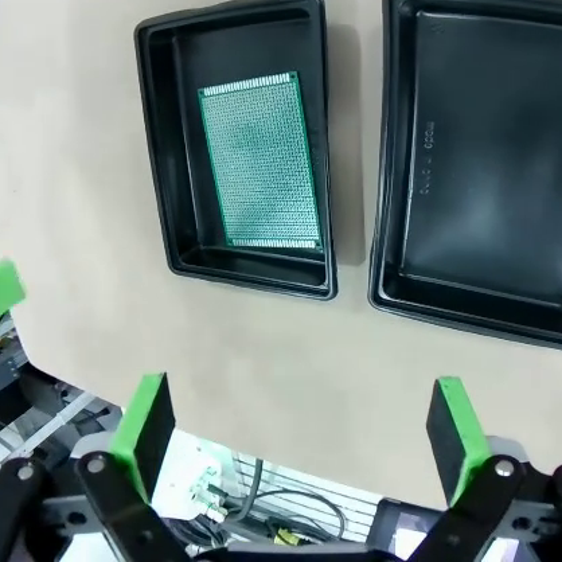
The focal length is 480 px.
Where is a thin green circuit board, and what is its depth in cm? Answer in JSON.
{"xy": [253, 117], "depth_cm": 31.9}
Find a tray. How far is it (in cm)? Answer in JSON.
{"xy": [515, 88], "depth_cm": 23.6}
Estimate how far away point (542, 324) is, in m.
0.26
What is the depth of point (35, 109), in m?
0.42
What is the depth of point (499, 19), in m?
0.22
